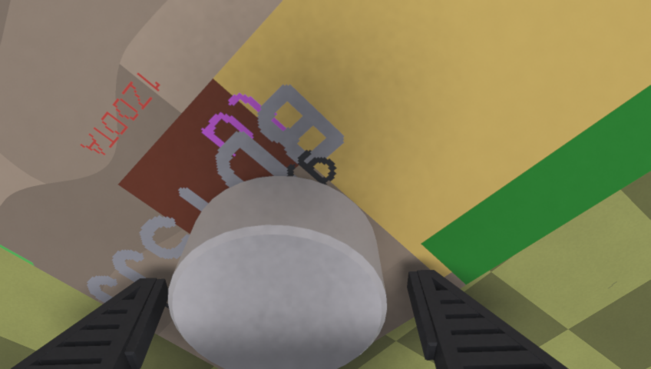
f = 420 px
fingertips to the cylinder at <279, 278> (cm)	2.0
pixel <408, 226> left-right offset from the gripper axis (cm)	3.3 right
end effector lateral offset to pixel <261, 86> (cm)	0.4 left
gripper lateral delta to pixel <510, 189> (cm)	5.8 right
